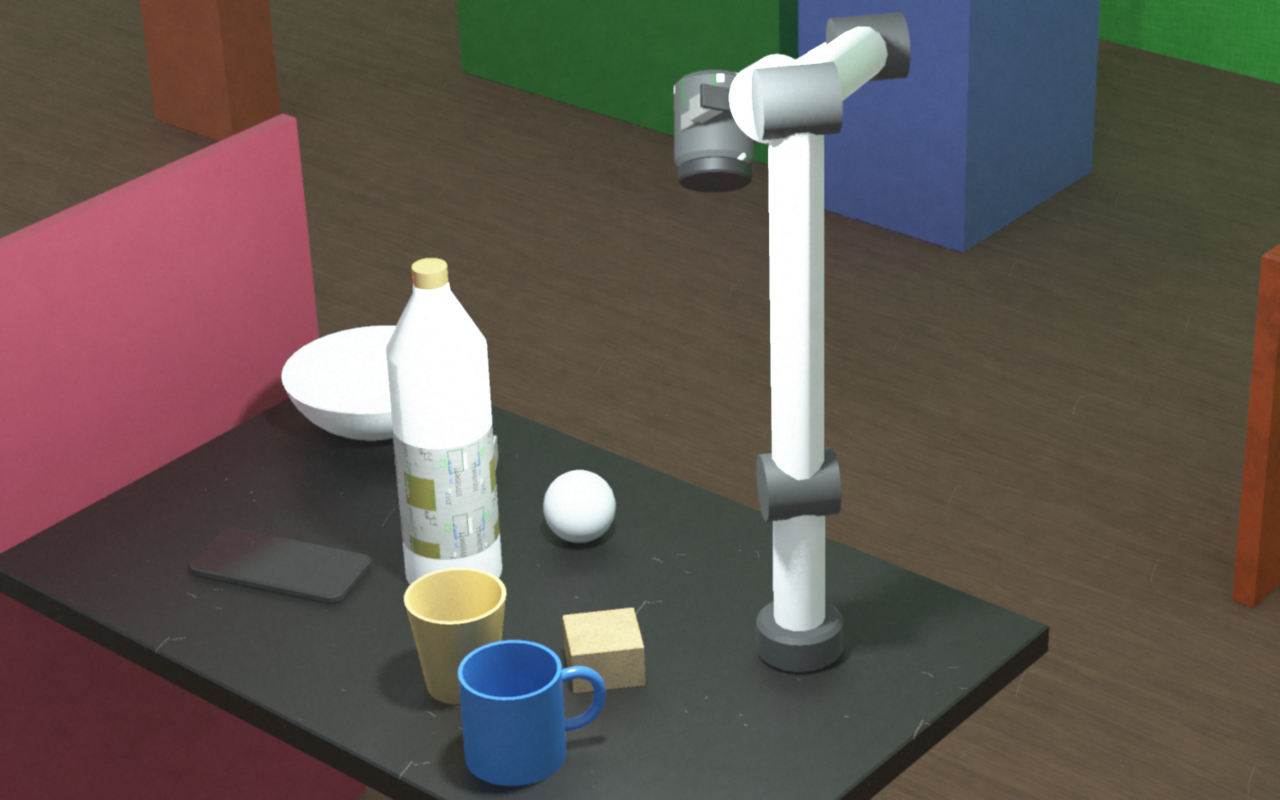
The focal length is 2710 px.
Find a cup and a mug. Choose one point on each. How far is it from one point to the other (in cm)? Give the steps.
Cup: at (453, 623), depth ≈ 224.0 cm
Mug: at (518, 711), depth ≈ 216.0 cm
Offset across the image ≈ 8.6 cm
Depth offset = 224.0 - 216.0 = 8.0 cm
Total distance = √(offset across the image² + depth offset²) = √(8.6² + 8.0²) = 11.7 cm
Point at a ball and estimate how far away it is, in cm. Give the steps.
Position in the image: (579, 506)
Edge pixels: (554, 481), (604, 531)
Size in pixels = √((604 - 554)² + (531 - 481)²) = 71 px
Real size ≈ 6.5 cm
Distance from the camera = focal length × real size / size in pixels = 2710 × 6.5 / 71 = 248.1 cm
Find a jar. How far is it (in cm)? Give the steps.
Position in the image: (710, 141)
Edge pixels: (674, 131), (743, 131)
Size in pixels = 743 - 674 = 69 px
Real size ≈ 6.4 cm
Distance from the camera = focal length × real size / size in pixels = 2710 × 6.4 / 69 = 251.4 cm
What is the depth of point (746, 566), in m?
2.468
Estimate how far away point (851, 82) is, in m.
2.172
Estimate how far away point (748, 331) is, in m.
4.198
